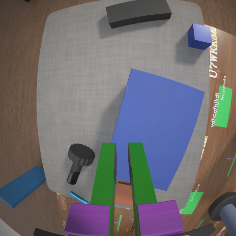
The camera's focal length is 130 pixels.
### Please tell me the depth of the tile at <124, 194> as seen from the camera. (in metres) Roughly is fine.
0.24

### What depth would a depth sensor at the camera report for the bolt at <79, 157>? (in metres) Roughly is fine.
0.20

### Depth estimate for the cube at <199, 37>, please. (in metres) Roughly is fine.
0.15

